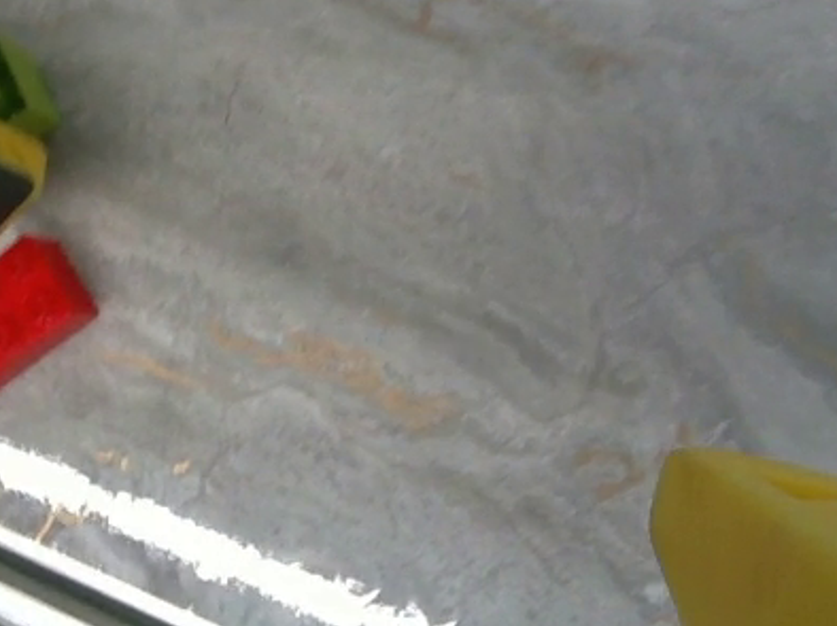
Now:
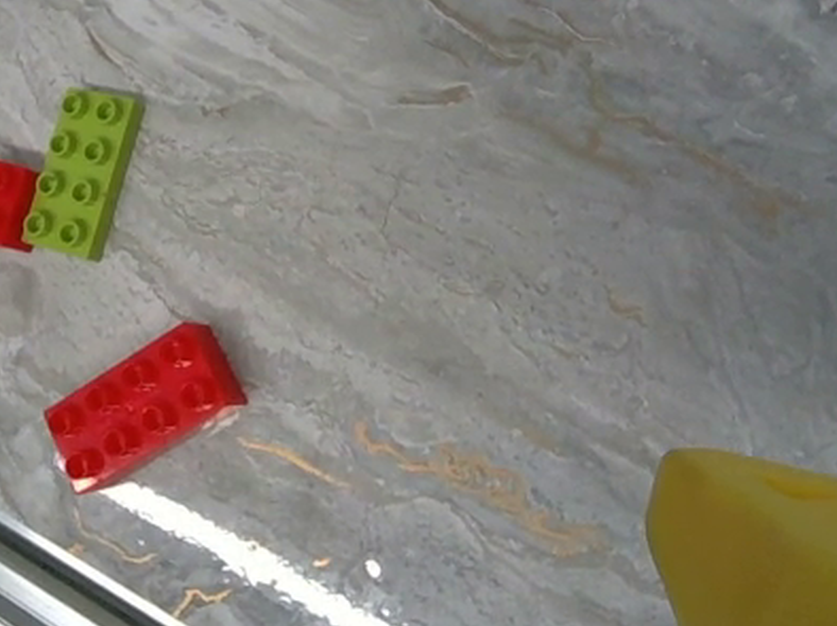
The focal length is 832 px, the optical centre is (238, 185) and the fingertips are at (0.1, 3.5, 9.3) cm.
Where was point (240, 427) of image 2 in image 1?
[92, 340]
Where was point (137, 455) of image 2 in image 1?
out of view
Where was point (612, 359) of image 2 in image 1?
[454, 228]
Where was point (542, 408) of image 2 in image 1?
[390, 284]
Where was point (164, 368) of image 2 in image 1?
[5, 283]
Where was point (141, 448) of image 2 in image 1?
out of view
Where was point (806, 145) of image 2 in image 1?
[623, 0]
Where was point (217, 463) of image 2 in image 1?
[72, 380]
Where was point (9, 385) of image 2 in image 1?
out of view
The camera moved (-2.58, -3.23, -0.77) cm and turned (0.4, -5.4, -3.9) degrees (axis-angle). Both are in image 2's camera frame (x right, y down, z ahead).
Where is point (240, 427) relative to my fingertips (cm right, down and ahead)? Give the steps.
Match in image 1: (92, 340)
Lens distortion: small
Without the rotation = (92, 340) rotated by (-0.4, 5.4, 3.9) degrees = (161, 337)
Shift in y = 337 - 427 = -90 px
Pixels from centre = 337 - 185 = 152 px
Depth = (focal length · move down - pixels from centre · move ahead) / shift = (832 · (-3.23) - 152 · (-0.77)) / (-90) = (-2687.36 - (-117.04)) / (-90) = -2570.32 / (-90) = 28.6 cm
Right of the camera = (x - centre x) · depth / focal length = (240 - 238) · 28.6 / 832 = 0.1 cm
Down from the camera = (y - centre y) · depth / focal length = (427 - 185) · 28.6 / 832 = 8.3 cm
From the fingertips = (right, down, depth) - fingertips = (0.1, 8.3, 28.6) - (0.1, 3.5, 9.3) = (0.0, 4.8, 19.3) cm
Between the fingers? no
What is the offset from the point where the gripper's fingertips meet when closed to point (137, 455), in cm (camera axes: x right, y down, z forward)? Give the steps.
Match in image 1: out of view, so can't triangulate
Estimated depth ≈ 27.4 cm
Right of the camera = (x - centre x) · depth / focal length = (137 - 238) · 27.4 / 832 = -3.3 cm
Down from the camera = (y - centre y) · depth / focal length = (455 - 185) · 27.4 / 832 = 8.9 cm
From the fingertips = (right, down, depth) - fingertips = (-3.3, 8.9, 27.4) - (0.1, 3.5, 9.3) = (-3.4, 5.4, 18.1) cm
Between the fingers? no
